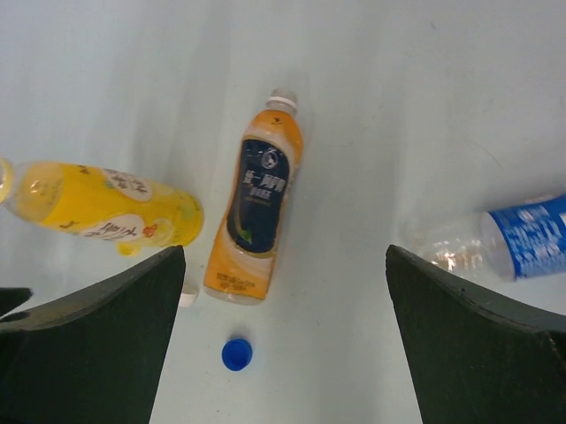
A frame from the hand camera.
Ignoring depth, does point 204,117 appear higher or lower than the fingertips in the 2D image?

higher

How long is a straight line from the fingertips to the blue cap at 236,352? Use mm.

about 250 mm

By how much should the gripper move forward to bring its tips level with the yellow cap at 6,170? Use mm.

about 76 mm

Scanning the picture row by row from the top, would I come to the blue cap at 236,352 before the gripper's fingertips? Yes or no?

no

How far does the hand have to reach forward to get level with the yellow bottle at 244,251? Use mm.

about 92 mm

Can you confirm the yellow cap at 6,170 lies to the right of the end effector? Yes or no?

no

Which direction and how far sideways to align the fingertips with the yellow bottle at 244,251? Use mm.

37 mm to the left

